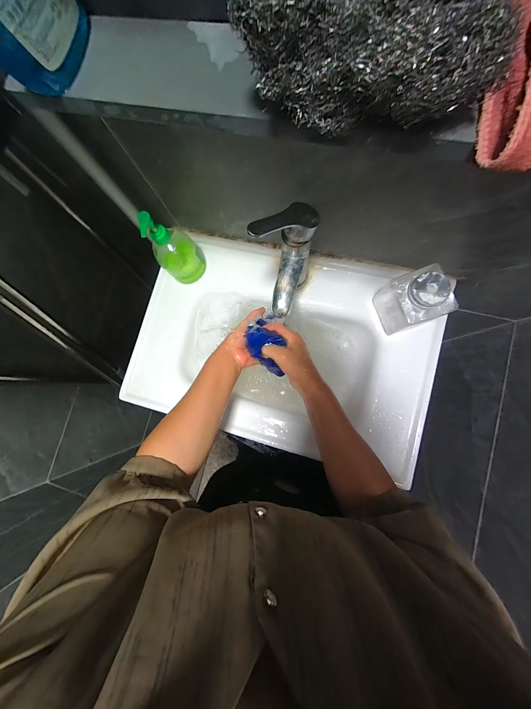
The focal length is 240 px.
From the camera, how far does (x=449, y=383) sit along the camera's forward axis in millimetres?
725

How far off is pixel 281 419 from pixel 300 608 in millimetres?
310

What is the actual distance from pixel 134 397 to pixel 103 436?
43.6 cm

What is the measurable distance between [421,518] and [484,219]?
0.379 metres

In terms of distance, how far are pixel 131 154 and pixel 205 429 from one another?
0.435 meters

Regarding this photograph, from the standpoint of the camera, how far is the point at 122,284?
663mm

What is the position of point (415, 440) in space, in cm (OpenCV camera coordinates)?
(27.5, 15.8, 43.5)

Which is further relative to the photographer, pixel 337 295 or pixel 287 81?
pixel 337 295

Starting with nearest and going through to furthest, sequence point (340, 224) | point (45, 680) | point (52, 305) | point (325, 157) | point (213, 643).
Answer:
1. point (45, 680)
2. point (213, 643)
3. point (325, 157)
4. point (340, 224)
5. point (52, 305)

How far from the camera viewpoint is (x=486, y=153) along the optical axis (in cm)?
15.0

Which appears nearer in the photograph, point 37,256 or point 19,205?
point 19,205

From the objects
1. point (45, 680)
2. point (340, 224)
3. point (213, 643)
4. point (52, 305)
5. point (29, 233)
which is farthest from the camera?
point (52, 305)

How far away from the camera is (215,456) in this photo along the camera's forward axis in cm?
132.7

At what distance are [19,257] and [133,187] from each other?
0.818 feet

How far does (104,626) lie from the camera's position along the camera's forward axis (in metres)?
0.154

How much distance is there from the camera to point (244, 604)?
183mm

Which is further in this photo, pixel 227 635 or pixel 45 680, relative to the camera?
pixel 227 635

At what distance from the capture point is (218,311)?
1.765ft

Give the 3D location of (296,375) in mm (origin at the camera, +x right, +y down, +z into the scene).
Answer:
(48, 33, 364)

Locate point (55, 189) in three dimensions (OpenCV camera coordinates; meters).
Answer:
(-0.423, -0.332, 0.480)

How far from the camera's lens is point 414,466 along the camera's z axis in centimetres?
42.6

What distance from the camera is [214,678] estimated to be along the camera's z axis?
145 millimetres

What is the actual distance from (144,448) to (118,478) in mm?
45
